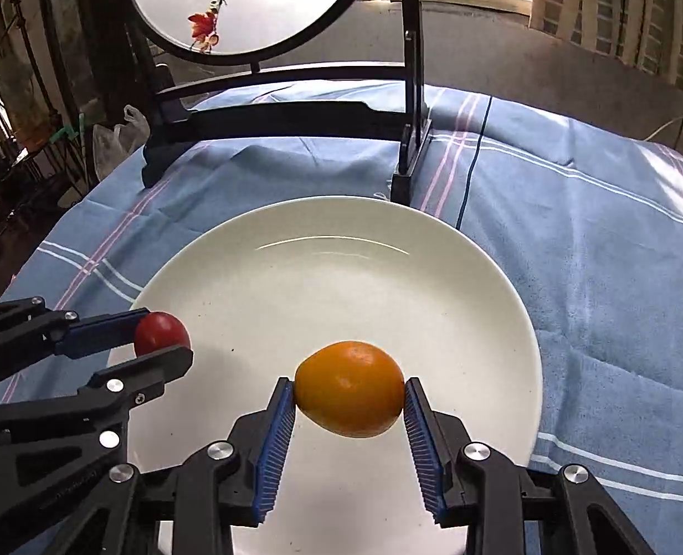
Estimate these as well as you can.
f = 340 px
Give me the range from the camera to the plate at column 348, row 267.
Answer:
Roughly 0.237 m.
Give me the range from the camera to the orange fruit at column 349, row 389.
Answer:
Roughly 0.108 m.
Give me the range from the camera to the tomato at column 161, row 332.
Answer:
Roughly 0.152 m.
Give me the range from the camera to pixel column 258, row 241.
Answer:
Roughly 0.251 m.
Give me the range from the camera to pixel column 274, row 462.
Answer:
Roughly 0.082 m.
Give me the range from the camera to pixel column 263, row 486.
Answer:
Roughly 0.070 m.
Roughly how far is the plate at column 348, row 267 from the tomato at column 161, row 332 in the actual scene?
Answer:
0.132 m
Compare the depth of pixel column 186, row 219 and pixel column 265, row 466; which is closer to the camera?
Answer:
Pixel column 265, row 466 sits closer.
